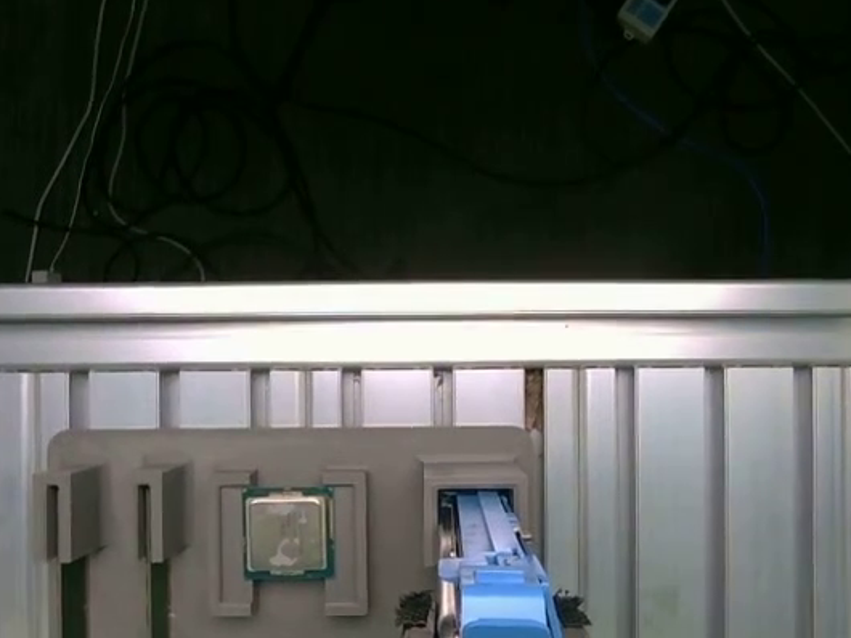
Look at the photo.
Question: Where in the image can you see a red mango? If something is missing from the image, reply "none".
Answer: none

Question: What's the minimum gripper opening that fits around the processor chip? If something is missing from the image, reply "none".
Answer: about 0.04 metres

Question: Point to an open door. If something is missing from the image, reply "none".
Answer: none

